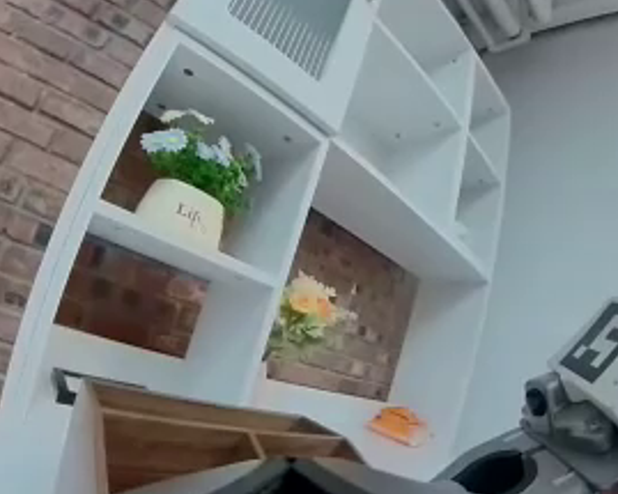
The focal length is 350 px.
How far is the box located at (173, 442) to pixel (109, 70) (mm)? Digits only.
740
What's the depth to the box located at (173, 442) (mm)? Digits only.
166
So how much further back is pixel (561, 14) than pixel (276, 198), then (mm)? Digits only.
823
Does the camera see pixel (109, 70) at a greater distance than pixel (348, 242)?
no
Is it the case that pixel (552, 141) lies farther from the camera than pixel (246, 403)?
yes
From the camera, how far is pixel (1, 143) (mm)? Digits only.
491
